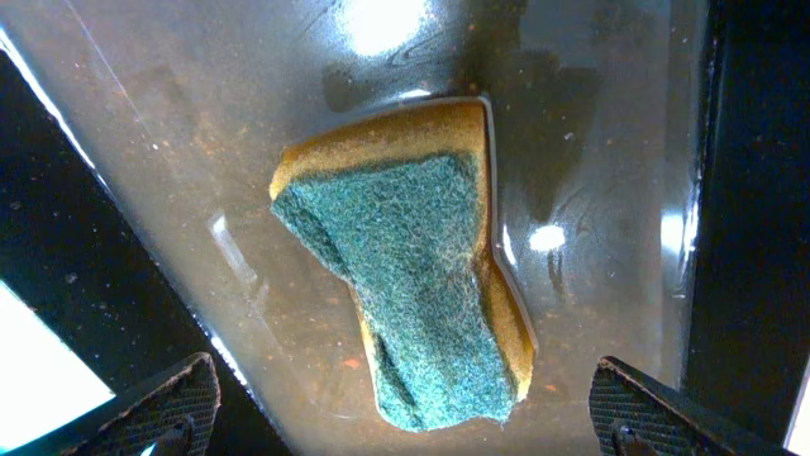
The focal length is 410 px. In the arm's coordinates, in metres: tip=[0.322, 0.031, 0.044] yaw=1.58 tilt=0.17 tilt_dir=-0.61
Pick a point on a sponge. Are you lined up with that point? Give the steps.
Sponge: at (405, 253)
Where the gripper would land: (407, 323)
Gap right in the image ≈ -0.001 m
Gap up in the image ≈ 0.021 m
Image right, in the arm's axes = (cos(yaw), sin(yaw)) = (cos(1.58), sin(1.58)) = (-0.009, 1.000)
Image up, in the arm's axes = (-sin(yaw), cos(yaw)) = (-1.000, -0.009)
Move = gap right × image right + gap up × image up = -0.001 × (-0.009, 1.000) + 0.021 × (-1.000, -0.009) = (-0.021, -0.001) m
Target = tip + move = (0.322, 0.031) + (-0.021, -0.001) = (0.301, 0.030) m
Length of the move = √((-0.021)² + (-0.001)²) = 0.021 m
Lined up (within 0.02 m)? 0.021 ≥ 0.02, so no
